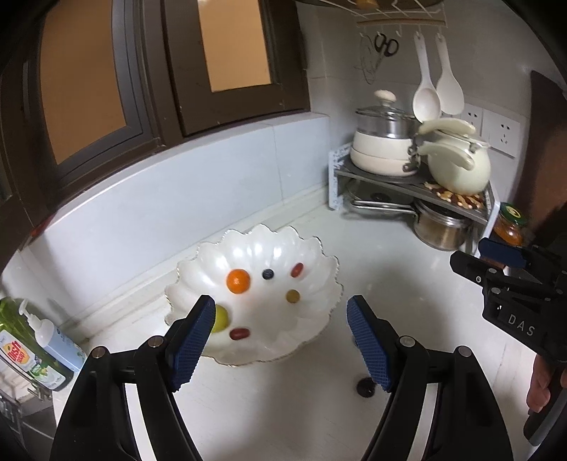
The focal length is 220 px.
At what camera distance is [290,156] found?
0.49 meters

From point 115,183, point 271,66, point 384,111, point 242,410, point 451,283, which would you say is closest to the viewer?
point 242,410

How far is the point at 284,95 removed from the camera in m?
0.47

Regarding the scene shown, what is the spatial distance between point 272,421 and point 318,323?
6.01 inches

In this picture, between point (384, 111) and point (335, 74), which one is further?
point (335, 74)

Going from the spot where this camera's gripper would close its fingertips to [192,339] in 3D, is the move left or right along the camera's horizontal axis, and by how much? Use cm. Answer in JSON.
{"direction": "left", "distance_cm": 3.8}

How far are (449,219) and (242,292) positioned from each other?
1.427 feet

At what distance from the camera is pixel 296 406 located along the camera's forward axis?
225mm

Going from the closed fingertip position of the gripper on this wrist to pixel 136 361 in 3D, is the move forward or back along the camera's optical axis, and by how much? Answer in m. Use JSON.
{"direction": "back", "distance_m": 0.072}

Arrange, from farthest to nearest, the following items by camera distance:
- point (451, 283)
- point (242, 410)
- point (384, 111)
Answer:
point (384, 111)
point (451, 283)
point (242, 410)

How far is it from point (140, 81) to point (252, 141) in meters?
0.30

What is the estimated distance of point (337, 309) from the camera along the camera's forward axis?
0.34 metres

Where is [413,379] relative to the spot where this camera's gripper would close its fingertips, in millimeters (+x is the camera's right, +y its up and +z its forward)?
(44, -11, -80)

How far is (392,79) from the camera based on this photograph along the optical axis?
359mm

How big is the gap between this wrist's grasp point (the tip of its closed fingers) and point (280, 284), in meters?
0.27

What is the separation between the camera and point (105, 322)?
1.094 feet

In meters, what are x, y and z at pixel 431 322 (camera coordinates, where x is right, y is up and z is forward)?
(0.253, -0.137, 0.284)

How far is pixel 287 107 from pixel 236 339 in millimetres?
537

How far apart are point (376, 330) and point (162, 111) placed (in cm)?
46.5

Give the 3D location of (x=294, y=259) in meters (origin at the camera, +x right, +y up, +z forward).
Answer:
(0.026, -0.035, 0.411)

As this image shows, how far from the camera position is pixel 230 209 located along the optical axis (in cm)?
45.4

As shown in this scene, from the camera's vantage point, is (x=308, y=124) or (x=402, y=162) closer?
(x=402, y=162)

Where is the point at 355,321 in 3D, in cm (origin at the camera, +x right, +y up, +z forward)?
(3.8, -4.1, 10.0)

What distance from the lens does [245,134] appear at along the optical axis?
393mm

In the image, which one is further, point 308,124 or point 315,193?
point 315,193

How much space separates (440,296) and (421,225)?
0.581 feet

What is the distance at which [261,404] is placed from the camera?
23.2 cm
